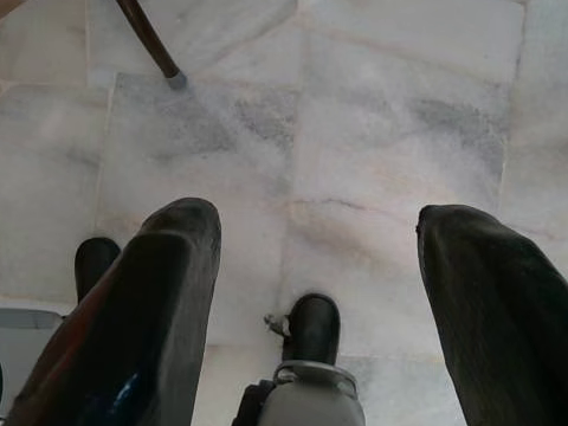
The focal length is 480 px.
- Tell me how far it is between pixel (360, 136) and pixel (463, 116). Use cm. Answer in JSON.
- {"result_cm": 14.5}
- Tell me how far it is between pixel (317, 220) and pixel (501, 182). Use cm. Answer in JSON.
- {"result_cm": 25.8}
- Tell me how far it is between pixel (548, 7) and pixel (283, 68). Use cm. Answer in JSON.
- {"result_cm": 38.3}
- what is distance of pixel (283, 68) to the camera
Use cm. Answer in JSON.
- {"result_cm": 66.8}
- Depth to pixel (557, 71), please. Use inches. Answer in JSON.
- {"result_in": 25.6}
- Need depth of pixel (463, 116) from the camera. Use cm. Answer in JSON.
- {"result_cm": 65.3}
